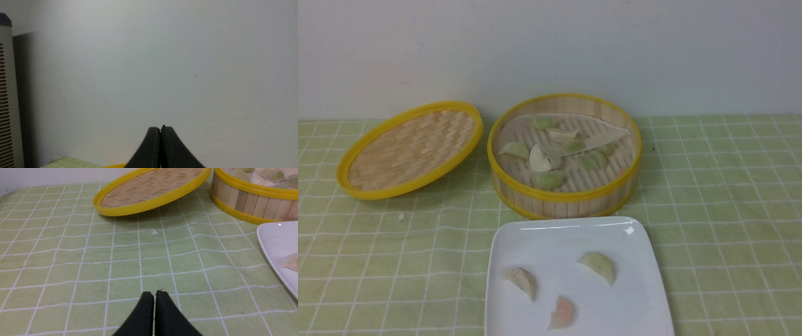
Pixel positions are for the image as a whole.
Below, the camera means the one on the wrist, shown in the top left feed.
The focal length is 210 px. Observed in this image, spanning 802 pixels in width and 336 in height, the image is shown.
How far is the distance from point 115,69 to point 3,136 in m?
0.660

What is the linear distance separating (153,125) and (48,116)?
0.572m

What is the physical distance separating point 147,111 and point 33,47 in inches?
24.61

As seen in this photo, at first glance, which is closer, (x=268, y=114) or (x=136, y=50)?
(x=268, y=114)

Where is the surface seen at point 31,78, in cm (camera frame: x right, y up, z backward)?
(-57.9, 4.2, -101.2)

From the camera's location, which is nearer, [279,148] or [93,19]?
[279,148]

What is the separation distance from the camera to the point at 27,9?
0.937m

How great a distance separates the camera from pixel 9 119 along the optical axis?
3.279 ft

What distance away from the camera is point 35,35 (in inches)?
37.01

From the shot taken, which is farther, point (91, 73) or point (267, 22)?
point (91, 73)

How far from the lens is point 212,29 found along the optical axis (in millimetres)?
558

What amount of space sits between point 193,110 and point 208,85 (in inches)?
3.99

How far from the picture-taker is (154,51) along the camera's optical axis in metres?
0.661

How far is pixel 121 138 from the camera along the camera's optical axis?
0.836 m

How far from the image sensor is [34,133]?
1099mm

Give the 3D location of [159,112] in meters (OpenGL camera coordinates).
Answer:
(0.020, -0.083, -0.715)

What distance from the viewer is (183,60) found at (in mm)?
619

